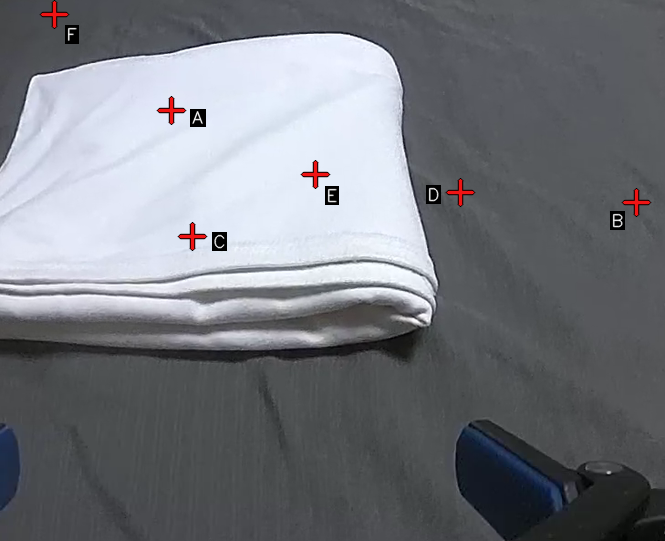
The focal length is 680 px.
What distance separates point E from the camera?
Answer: 291 mm.
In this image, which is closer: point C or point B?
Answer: Point C.
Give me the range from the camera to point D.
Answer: 349 mm.
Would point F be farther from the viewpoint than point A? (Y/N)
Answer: Y.
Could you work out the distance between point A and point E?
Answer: 90 mm.
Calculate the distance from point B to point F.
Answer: 530 mm.
